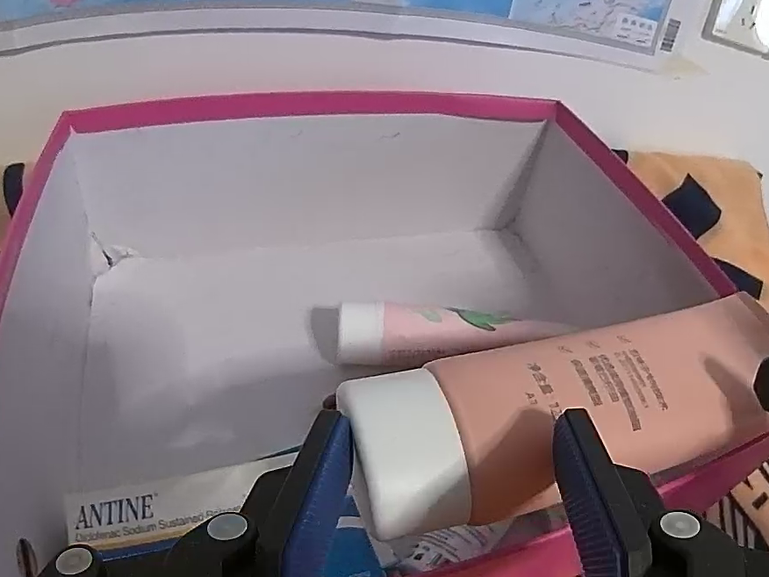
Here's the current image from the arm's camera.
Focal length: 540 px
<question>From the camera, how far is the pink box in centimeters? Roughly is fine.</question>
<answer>30 cm</answer>
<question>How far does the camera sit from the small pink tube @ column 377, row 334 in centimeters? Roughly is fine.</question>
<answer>26 cm</answer>
